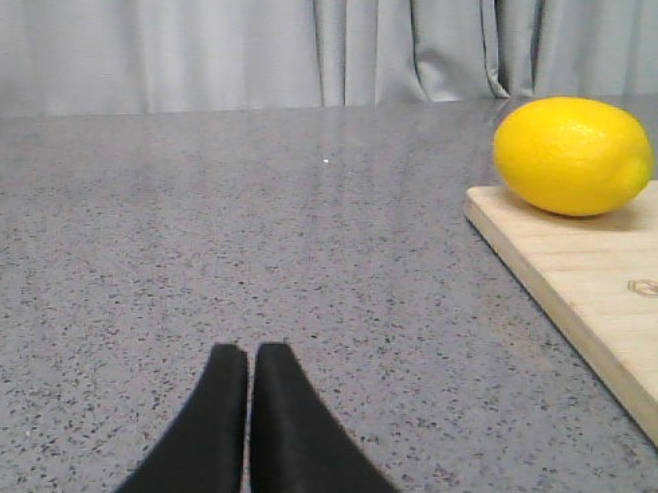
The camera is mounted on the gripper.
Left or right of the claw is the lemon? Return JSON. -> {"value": "right"}
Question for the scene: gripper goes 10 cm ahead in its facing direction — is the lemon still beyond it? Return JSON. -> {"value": true}
